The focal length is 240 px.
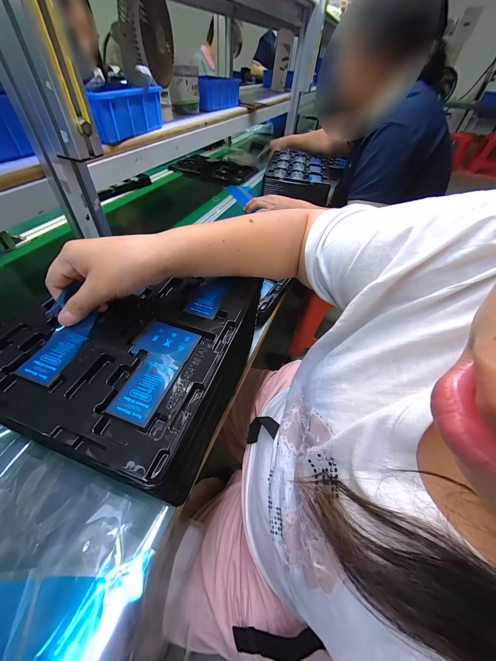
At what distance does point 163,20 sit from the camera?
465 mm

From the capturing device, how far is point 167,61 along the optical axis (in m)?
0.51

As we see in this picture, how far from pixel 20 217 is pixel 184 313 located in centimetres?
29.4

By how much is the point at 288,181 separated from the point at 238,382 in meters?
0.76

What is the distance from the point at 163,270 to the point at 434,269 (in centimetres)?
22.2

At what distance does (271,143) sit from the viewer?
3.619 ft

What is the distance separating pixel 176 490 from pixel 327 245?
1.078 feet

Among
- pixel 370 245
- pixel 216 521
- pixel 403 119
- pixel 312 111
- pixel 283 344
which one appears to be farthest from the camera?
pixel 312 111

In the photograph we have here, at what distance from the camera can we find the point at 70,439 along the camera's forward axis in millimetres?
179

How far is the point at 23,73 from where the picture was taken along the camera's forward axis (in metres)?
0.24

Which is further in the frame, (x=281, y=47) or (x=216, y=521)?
(x=281, y=47)

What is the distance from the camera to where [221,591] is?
1.212ft

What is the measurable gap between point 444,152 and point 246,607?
99.4cm

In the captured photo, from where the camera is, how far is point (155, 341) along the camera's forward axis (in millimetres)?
245

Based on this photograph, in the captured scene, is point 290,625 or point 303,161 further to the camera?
point 303,161

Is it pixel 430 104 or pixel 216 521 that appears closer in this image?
pixel 216 521

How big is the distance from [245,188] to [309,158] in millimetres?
310

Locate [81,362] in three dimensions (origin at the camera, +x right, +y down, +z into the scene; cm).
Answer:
(-15.3, 3.0, 21.9)

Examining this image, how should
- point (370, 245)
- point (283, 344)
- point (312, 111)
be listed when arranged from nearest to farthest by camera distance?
1. point (370, 245)
2. point (283, 344)
3. point (312, 111)

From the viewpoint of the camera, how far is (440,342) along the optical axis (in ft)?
0.56

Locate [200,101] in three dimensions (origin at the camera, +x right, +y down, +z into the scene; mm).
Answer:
(-133, -637, 656)

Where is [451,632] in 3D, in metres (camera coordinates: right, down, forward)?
(0.097, 0.145, 0.120)

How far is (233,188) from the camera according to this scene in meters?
0.92
